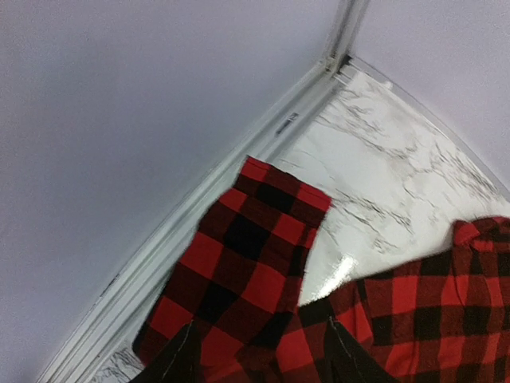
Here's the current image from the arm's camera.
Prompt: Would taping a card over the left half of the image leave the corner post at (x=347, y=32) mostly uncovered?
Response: Yes.

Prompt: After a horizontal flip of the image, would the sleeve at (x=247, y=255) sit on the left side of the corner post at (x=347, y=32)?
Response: No.

